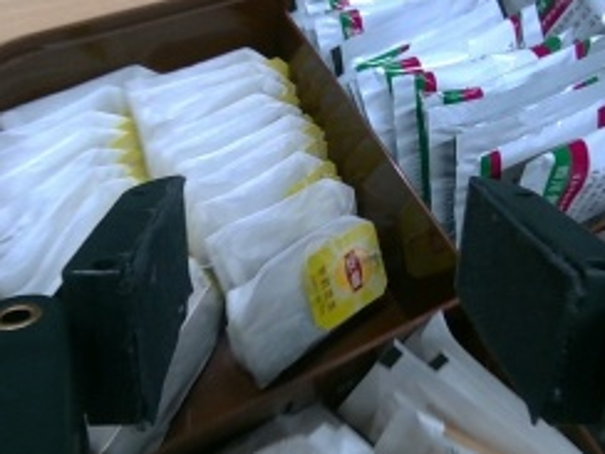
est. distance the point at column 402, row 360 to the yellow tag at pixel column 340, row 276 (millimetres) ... 41
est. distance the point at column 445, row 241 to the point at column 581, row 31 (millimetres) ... 106
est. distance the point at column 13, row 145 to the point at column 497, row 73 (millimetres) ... 159
